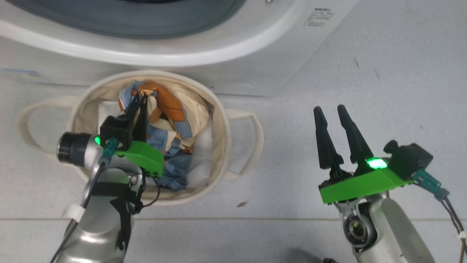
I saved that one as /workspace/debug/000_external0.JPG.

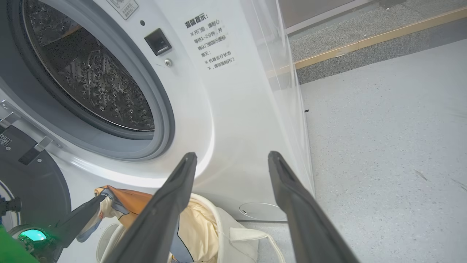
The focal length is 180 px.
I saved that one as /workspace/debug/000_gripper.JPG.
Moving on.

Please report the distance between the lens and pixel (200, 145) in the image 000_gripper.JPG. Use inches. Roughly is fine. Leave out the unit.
12
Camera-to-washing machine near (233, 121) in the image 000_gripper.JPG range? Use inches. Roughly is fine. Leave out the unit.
9
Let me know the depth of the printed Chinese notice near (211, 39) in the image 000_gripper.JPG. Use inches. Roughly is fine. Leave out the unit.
6
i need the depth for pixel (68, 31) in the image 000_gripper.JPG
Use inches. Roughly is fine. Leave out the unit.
18
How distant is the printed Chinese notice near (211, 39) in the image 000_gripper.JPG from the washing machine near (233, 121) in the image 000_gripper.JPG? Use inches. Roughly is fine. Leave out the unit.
4
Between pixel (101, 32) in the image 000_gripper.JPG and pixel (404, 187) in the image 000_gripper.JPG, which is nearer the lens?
pixel (101, 32) in the image 000_gripper.JPG
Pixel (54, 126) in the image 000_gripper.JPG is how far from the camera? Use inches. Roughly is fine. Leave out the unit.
15
